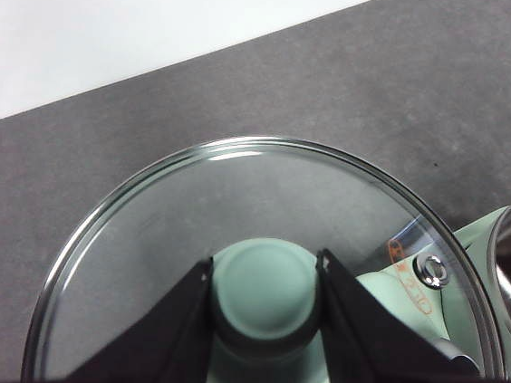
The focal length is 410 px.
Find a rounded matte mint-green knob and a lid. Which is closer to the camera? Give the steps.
Rounded matte mint-green knob: at (264, 276), depth ≈ 10.4 cm
Lid: at (296, 198), depth ≈ 17.1 cm
Compare the depths: 10.4 < 17.1
Closer: rounded matte mint-green knob
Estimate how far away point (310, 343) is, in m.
0.106
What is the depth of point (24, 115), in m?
0.505
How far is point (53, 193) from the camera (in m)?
0.449
